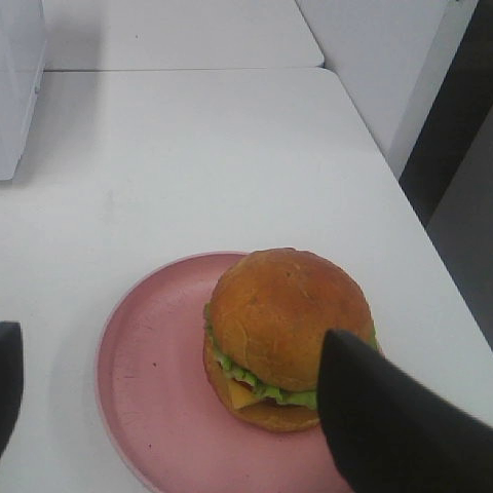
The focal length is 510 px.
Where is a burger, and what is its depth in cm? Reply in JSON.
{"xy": [285, 333], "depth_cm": 30.1}
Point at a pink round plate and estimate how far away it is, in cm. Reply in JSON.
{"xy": [157, 390], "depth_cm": 36.9}
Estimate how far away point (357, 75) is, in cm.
64.3
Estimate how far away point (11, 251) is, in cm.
46.9
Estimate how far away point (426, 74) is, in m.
0.514
